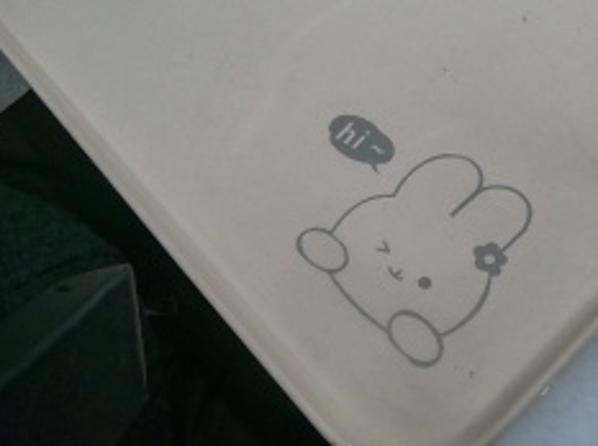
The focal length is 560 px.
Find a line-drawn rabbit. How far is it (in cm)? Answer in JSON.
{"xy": [417, 257], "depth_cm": 19.6}
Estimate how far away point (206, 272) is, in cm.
20.3
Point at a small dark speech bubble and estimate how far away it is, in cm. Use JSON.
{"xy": [358, 137], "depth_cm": 22.5}
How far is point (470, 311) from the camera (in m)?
0.18
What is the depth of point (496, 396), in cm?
16.9
